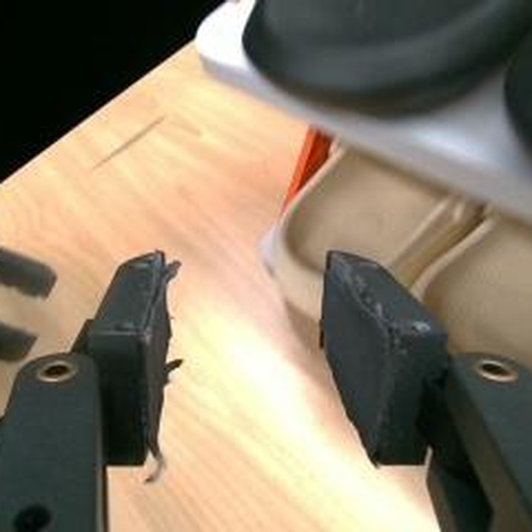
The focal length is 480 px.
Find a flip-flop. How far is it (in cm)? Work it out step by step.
Pixel: (382, 56)
Opposite edges: (247, 55), (508, 55)
Apparent span = 508 - 247 = 261 px
Actual span ~ 8.3 cm
Depth = focal length * actual span / apparent span = 480 * 8.3 / 261 = 15.3 cm
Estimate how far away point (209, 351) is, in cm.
31.6
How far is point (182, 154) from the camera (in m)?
0.427
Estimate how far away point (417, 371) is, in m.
0.073
